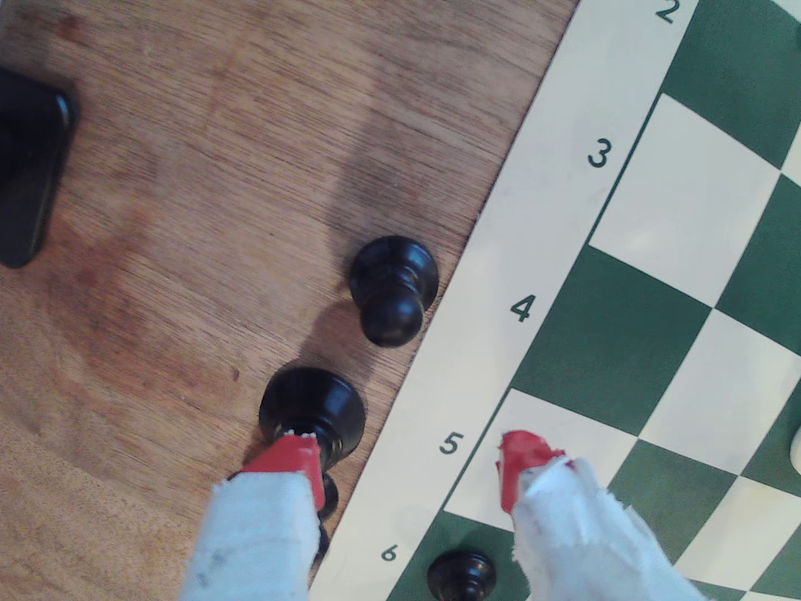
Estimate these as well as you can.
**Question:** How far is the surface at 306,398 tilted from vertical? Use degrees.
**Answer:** 28°

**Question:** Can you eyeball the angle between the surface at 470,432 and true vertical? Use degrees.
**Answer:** 89°

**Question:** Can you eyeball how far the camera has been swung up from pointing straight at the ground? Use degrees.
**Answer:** 19°

